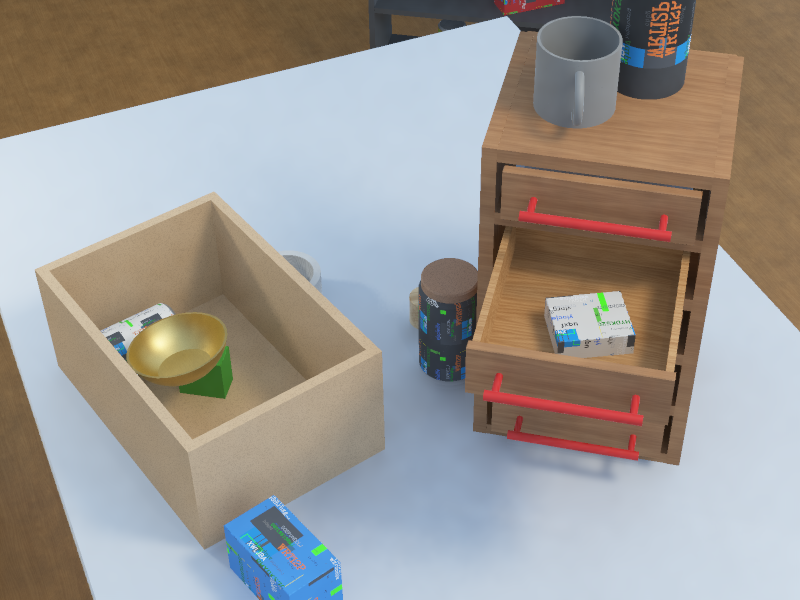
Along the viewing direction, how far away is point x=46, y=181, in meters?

2.19 m

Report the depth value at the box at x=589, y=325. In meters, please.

1.50 m

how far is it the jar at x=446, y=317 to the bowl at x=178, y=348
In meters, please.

0.34 m

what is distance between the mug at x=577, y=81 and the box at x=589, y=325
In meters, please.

0.25 m

